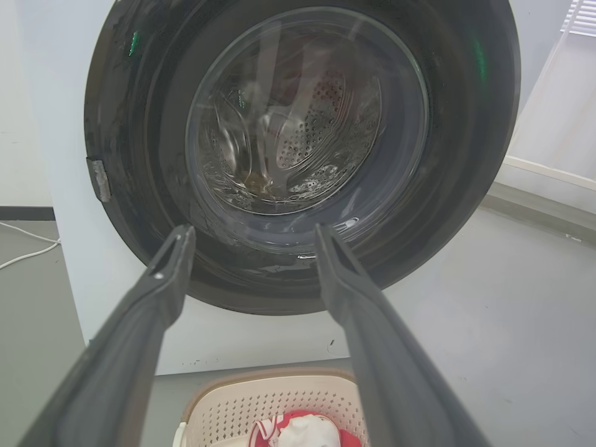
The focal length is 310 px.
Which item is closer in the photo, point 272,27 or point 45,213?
point 272,27

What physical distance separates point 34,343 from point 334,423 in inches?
24.77

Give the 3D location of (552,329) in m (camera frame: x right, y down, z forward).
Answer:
(0.730, 0.306, 0.940)

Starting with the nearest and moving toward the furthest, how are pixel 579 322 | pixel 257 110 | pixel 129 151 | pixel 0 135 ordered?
pixel 129 151, pixel 257 110, pixel 0 135, pixel 579 322

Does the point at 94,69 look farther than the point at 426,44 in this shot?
No

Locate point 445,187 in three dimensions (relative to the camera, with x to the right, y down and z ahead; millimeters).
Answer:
(201, -50, 441)

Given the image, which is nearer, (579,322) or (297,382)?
(297,382)

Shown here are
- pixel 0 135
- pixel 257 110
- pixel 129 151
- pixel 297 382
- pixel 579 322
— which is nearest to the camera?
pixel 129 151

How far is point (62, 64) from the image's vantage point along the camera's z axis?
258mm

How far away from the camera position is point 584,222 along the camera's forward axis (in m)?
1.573

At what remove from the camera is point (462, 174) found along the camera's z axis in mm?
431

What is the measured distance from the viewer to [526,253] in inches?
51.13

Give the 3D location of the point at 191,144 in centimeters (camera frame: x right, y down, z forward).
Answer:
(-12.5, -9.3, 34.4)

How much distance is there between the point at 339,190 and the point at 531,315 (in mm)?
858

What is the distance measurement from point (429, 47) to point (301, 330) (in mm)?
493

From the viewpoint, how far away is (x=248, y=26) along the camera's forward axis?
29.0cm

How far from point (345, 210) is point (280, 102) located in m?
0.195

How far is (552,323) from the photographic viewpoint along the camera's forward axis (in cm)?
96.3

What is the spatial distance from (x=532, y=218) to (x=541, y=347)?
96.4 centimetres

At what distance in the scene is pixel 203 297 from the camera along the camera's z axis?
0.424m

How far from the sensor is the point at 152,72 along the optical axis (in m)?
0.272

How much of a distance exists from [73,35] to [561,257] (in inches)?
66.56

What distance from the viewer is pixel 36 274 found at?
0.739 m
